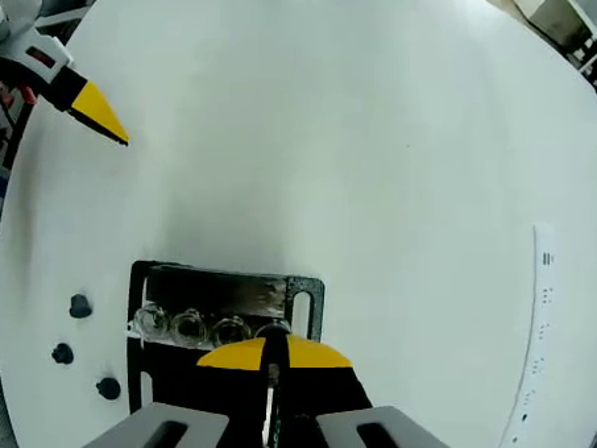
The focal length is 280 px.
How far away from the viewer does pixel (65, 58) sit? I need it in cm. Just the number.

10.4

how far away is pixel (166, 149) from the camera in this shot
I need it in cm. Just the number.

19.8

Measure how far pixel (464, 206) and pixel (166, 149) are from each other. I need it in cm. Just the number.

26.3

